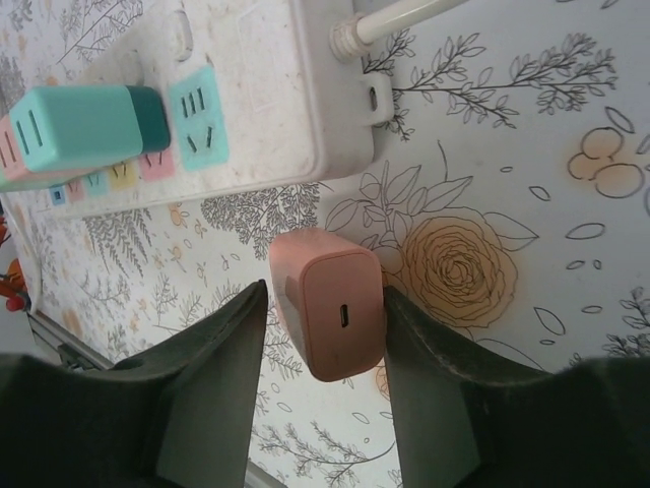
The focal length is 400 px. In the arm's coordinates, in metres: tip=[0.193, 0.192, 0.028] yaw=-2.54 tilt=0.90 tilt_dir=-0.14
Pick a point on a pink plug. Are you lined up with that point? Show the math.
Pink plug: pixel (330, 325)
Going straight down, the gripper lands at: (322, 293)
Gap right in the image: about 0.021 m
Gap up in the image: about 0.002 m
Image right, in the arm's axes = (cos(yaw), sin(yaw)) = (cos(-2.54), sin(-2.54)) = (-0.824, -0.566)
Image up, in the arm's axes = (-sin(yaw), cos(yaw)) = (0.566, -0.824)
Move = gap right * image right + gap up * image up = 0.021 * (-0.824, -0.566) + 0.002 * (0.566, -0.824) = (-0.016, -0.014) m
Goal = tip + move = (0.193, 0.192) + (-0.016, -0.014) = (0.177, 0.178) m
Distance to move = sqrt((-0.016)^2 + (-0.014)^2) = 0.021 m
Lined up (within 0.02 m)? 0.021 >= 0.02, so no
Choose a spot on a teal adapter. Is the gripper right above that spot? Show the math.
Teal adapter: pixel (76, 127)
Going straight down, the gripper lands at: (322, 293)
Gap right in the image: about -0.071 m
Gap up in the image: about 0.059 m
Image right, in the arm's axes = (cos(yaw), sin(yaw)) = (cos(-2.54), sin(-2.54)) = (-0.824, -0.566)
Image up, in the arm's axes = (-sin(yaw), cos(yaw)) = (0.566, -0.824)
Move = gap right * image right + gap up * image up = -0.071 * (-0.824, -0.566) + 0.059 * (0.566, -0.824) = (0.092, -0.008) m
Goal = tip + move = (0.193, 0.192) + (0.092, -0.008) = (0.285, 0.184) m
Distance to move = sqrt(0.092^2 + (-0.008)^2) = 0.092 m
Lined up (within 0.02 m)? 0.092 >= 0.02, so no
